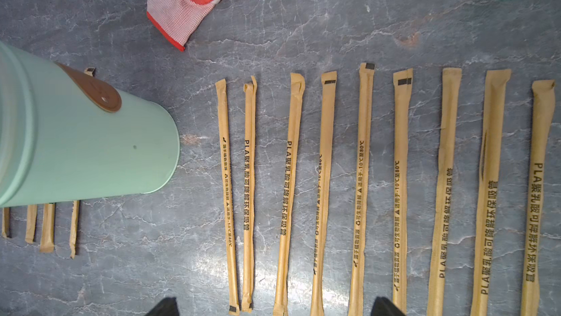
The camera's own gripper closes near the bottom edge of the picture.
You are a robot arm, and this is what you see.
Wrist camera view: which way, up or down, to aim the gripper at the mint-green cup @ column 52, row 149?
up
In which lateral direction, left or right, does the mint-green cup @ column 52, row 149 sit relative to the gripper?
left
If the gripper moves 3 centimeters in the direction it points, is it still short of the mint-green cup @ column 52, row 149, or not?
yep
